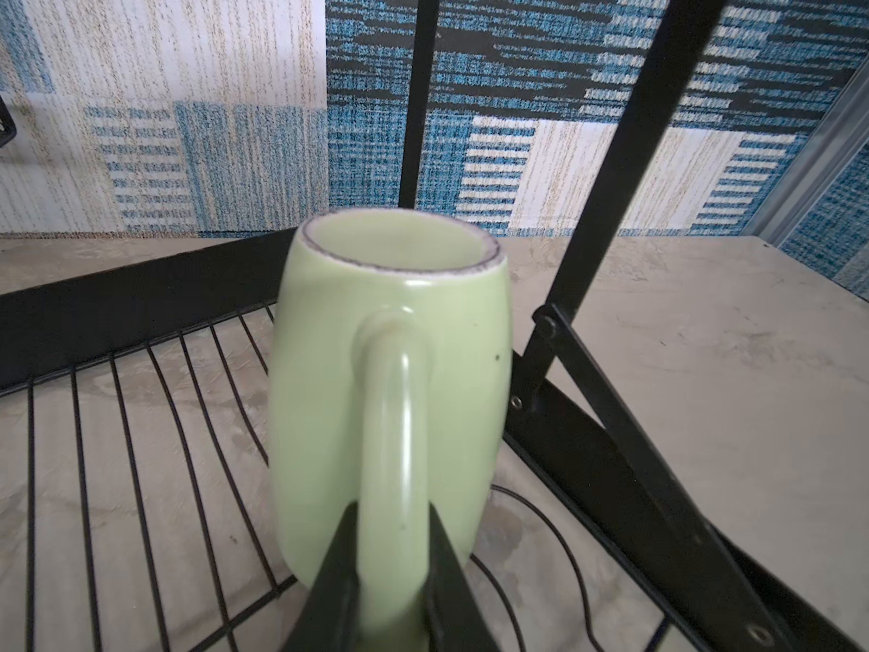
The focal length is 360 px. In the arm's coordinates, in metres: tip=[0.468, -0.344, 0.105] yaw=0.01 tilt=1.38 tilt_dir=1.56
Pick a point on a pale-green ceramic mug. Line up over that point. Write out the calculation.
Pale-green ceramic mug: at (389, 365)
Spot straight below the gripper: (392, 523)
Gap right in the image ≈ -0.006 m
Gap up in the image ≈ 0.007 m
Image right, in the arm's axes = (cos(yaw), sin(yaw)) = (cos(0.01), sin(0.01)) = (1.000, 0.010)
Image up, in the arm's axes = (-sin(yaw), cos(yaw)) = (-0.010, 1.000)
Move = gap right · image right + gap up · image up = -0.006 · (1.000, 0.010) + 0.007 · (-0.010, 1.000) = (-0.006, 0.007) m
New position = tip + move = (0.468, -0.344) + (-0.006, 0.007) = (0.462, -0.337) m
Length of the move = √((-0.006)² + 0.007²) = 0.009 m
Already lined up (within 0.02 m)? 0.009 < 0.02, so yes
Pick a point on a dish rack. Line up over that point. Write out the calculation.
Dish rack: at (150, 320)
Spot straight below the gripper: (392, 523)
Gap right in the image ≈ -0.136 m
Gap up in the image ≈ 0.123 m
Image right, in the arm's axes = (cos(yaw), sin(yaw)) = (cos(0.01), sin(0.01)) = (1.000, 0.010)
Image up, in the arm's axes = (-sin(yaw), cos(yaw)) = (-0.010, 1.000)
Move = gap right · image right + gap up · image up = -0.136 · (1.000, 0.010) + 0.123 · (-0.010, 1.000) = (-0.137, 0.122) m
New position = tip + move = (0.468, -0.344) + (-0.137, 0.122) = (0.331, -0.222) m
Length of the move = √((-0.137)² + 0.122²) = 0.183 m
Already lined up (within 0.02 m)? 0.183 ≥ 0.02, so no
